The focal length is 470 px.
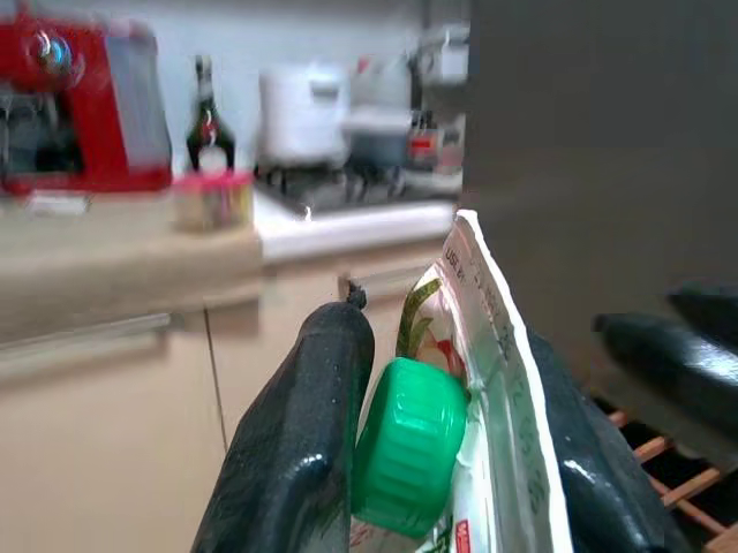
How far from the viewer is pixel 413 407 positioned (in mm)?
83

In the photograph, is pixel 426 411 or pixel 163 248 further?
pixel 163 248

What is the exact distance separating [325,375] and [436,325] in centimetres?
4.1

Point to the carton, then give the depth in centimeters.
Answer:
[491,379], 8.2 centimeters

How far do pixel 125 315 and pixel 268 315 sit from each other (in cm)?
17.6

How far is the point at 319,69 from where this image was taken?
882 mm

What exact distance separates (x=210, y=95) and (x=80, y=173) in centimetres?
29.5

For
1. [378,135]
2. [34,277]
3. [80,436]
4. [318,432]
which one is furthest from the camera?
[378,135]

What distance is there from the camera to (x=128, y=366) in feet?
1.892

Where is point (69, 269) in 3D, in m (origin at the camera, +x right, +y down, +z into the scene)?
(-0.321, -0.011, 0.497)

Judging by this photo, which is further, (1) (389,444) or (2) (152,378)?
(2) (152,378)

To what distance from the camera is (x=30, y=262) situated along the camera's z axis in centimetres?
48.6

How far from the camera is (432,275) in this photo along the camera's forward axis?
115mm

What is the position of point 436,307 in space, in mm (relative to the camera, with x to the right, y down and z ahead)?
(15, 7, 109)

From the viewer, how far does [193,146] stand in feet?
3.103

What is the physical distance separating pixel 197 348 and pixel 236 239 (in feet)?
0.514

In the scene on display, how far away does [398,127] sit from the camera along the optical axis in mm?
872

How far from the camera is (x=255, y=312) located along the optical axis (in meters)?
0.633
